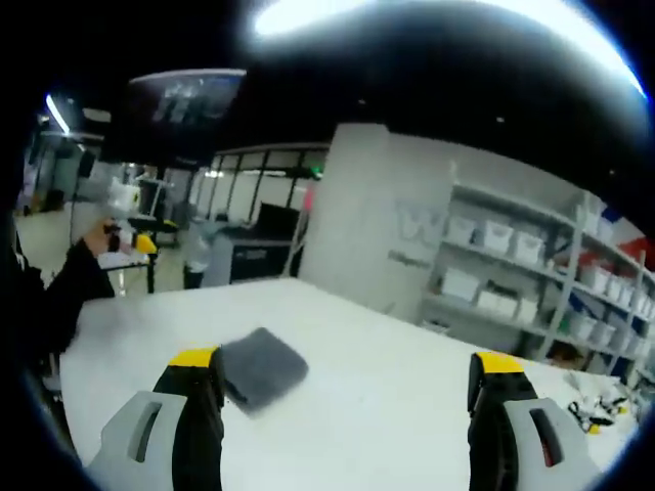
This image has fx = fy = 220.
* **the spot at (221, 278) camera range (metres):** 2.14
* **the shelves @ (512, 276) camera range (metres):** 1.98
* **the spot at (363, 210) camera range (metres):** 2.70
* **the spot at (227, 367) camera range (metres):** 0.33
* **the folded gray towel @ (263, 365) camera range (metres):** 0.38
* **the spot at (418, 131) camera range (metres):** 2.37
